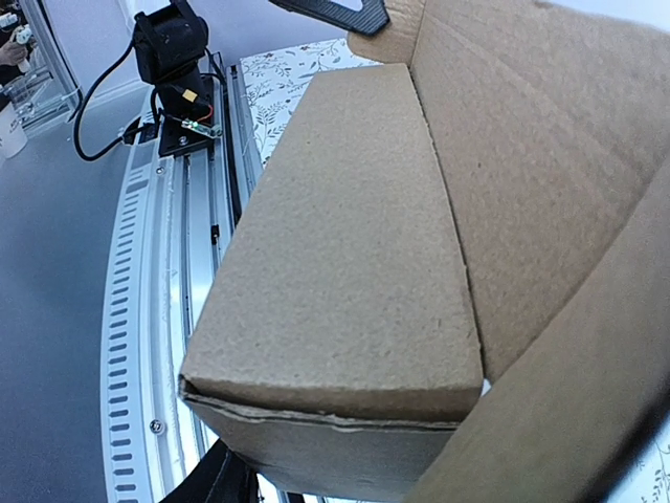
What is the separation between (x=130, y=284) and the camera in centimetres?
27.9

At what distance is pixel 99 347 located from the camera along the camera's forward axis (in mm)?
244

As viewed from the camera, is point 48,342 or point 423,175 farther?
point 48,342

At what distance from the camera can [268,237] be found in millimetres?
74

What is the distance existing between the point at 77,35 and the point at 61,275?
0.46 meters

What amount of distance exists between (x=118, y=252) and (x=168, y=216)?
61mm

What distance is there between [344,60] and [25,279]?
1.747 feet

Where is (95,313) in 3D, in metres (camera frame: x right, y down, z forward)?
(-0.214, 0.057, 0.264)

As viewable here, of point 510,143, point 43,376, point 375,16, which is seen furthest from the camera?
point 43,376

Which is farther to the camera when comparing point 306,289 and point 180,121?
point 180,121

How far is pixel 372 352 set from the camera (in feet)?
0.17

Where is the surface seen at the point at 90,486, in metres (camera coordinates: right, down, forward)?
(-0.179, 0.173, 0.176)

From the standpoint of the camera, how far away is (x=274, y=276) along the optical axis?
66 millimetres

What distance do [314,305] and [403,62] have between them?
0.16 metres

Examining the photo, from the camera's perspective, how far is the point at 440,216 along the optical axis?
7.5 cm

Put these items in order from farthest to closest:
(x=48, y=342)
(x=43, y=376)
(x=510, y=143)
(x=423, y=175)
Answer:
1. (x=48, y=342)
2. (x=43, y=376)
3. (x=423, y=175)
4. (x=510, y=143)

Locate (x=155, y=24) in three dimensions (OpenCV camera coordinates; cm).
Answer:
(-20.1, -24.9, 30.7)

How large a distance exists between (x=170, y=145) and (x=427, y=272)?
409 mm

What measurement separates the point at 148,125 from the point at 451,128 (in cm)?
48.1

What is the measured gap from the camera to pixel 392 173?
88 millimetres

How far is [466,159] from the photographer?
0.246 ft

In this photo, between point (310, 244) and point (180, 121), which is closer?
point (310, 244)

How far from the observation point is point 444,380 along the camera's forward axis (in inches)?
1.88
